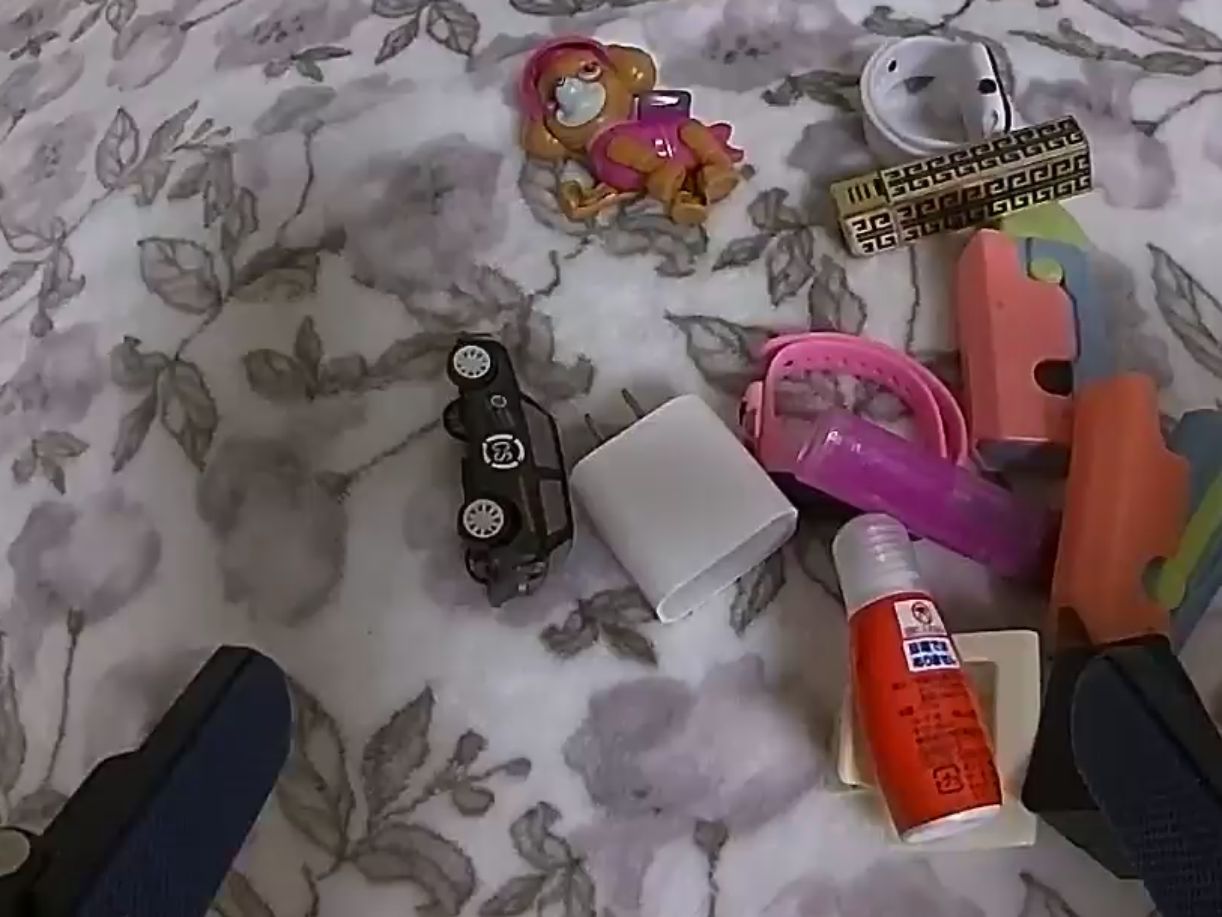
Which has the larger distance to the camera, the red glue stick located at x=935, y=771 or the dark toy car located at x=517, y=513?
The dark toy car.

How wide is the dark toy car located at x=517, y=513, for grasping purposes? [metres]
0.027 metres

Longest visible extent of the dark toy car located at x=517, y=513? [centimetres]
Somewhere around 6.8 centimetres.

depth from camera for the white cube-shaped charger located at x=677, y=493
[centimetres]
22.4 centimetres or so.

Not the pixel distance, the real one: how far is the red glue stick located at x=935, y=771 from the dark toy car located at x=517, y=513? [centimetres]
Somewhere around 11.5 centimetres.

